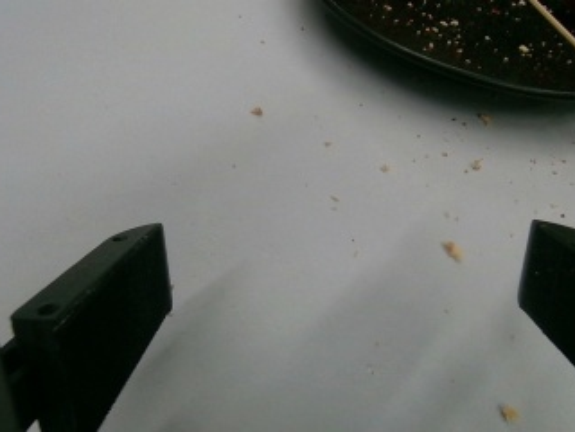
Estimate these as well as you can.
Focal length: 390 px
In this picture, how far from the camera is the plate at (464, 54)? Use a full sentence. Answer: The image puts the plate at (464, 54) at a depth of 16.7cm.
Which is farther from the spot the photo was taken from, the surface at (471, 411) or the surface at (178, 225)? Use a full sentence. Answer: As for the surface at (471, 411) and the surface at (178, 225), the farther away is the surface at (178, 225).
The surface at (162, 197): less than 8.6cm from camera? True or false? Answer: false
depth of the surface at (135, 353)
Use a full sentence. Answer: The surface at (135, 353) appears at a camera distance of 7.9cm.
